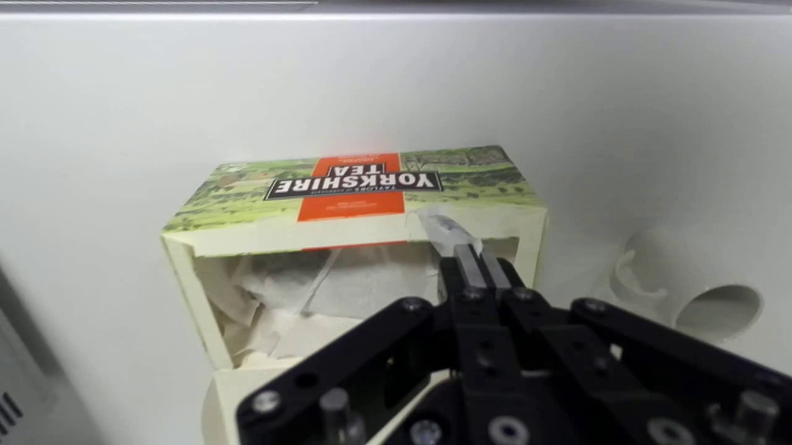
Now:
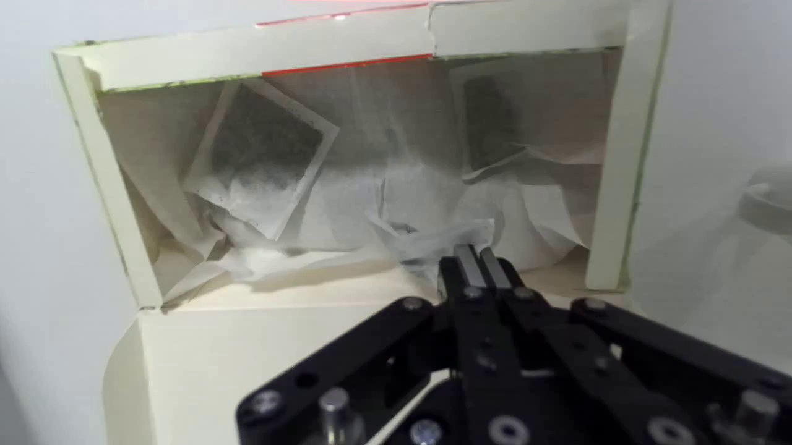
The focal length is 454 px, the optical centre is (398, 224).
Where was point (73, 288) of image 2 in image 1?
[127, 324]
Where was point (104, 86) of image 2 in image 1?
[196, 254]
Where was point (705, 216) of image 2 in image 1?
[598, 268]
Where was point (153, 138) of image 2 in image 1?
[217, 263]
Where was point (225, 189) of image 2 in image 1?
[261, 282]
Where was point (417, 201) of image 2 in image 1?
[396, 291]
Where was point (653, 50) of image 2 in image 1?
[537, 240]
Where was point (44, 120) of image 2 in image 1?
[103, 210]
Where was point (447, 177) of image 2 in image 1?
[416, 275]
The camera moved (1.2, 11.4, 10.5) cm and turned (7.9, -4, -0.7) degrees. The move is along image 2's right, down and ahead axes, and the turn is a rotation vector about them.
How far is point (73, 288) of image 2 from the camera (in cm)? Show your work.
Match in image 1: (127, 324)
Lens distortion: small
Corrected for the turn = (127, 324) rotated by (-7.9, 4, 0.7) degrees = (157, 384)
Parallax in y = 384 - 288 = 96 px
Pixels from centre = 384 - 224 = 160 px
Depth = (focal length × move down - pixels from centre × move ahead) / parallax = (454 × 11.4 - 160 × 10.5) / 96 = (5175.6 - 1680) / 96 = 3495.6 / 96 = 36.4 cm
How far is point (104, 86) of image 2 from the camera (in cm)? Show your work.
Match in image 1: (196, 254)
Lens distortion: small
Corrected for the turn = (196, 254) rotated by (-7.9, 4, 0.7) degrees = (229, 314)
Parallax in y = 314 - 86 = 228 px
Pixels from centre = 314 - 224 = 90 px
Depth = (focal length × move down - pixels from centre × move ahead) / parallax = (454 × 11.4 - 90 × 10.5) / 228 = (5175.6 - 945) / 228 = 4230.6 / 228 = 18.6 cm
